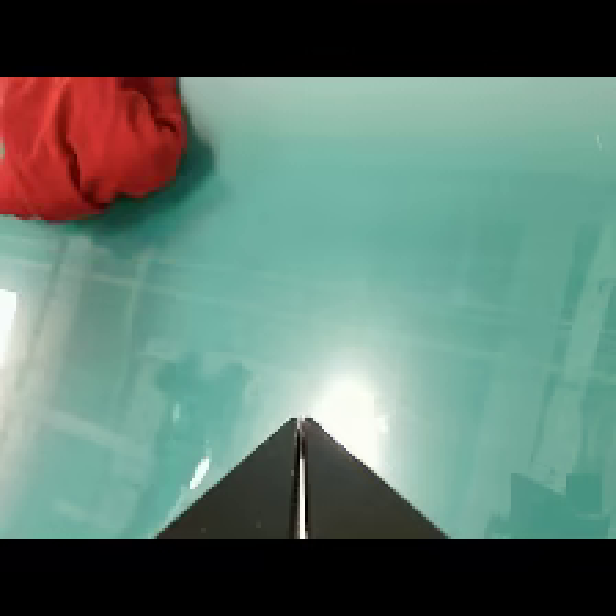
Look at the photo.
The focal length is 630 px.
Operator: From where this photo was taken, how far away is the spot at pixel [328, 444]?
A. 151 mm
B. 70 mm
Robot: A. 151 mm
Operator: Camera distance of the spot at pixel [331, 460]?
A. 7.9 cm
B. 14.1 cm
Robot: B. 14.1 cm
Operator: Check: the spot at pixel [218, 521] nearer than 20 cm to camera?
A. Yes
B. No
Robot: A. Yes
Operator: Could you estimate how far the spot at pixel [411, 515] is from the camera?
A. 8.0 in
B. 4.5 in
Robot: B. 4.5 in
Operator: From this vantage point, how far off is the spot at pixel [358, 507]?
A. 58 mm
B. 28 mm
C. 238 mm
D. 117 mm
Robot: D. 117 mm
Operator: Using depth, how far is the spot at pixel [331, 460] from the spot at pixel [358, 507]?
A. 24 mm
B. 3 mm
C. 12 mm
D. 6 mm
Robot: A. 24 mm
